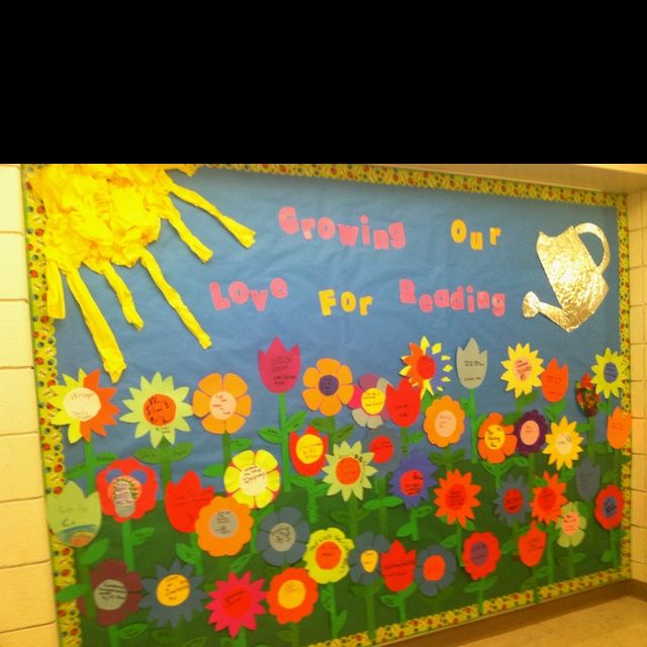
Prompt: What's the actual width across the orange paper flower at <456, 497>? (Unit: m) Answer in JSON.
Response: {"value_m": 0.19}

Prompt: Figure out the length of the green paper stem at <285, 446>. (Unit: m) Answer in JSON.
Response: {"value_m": 0.33}

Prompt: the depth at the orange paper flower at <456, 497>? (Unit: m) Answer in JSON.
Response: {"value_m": 2.37}

